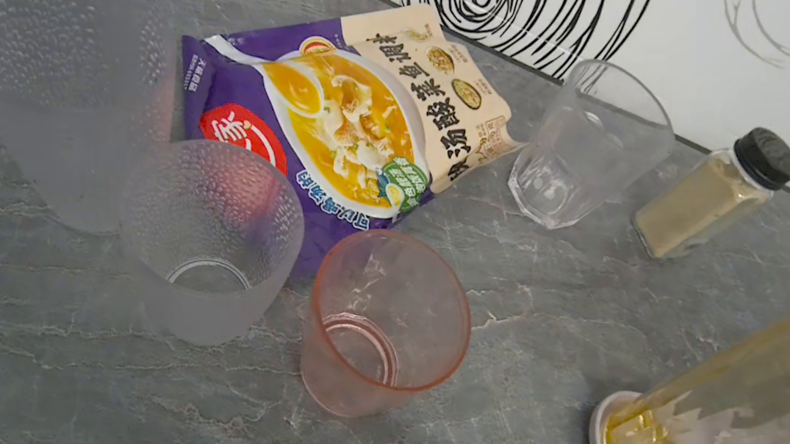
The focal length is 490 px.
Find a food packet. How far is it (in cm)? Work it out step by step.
Position in the image: (358, 101)
Opposite edges: (288, 26), (404, 212)
Size in the image = √((404 − 288)² + (212 − 26)²) = 219 px
True size ≈ 15.6 cm
Distance = focal length × true size ÷ size in the image = 490 × 15.6 ÷ 219 = 34.9 cm
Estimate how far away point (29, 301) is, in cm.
23.9
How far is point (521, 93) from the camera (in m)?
0.455
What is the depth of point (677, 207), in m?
0.389
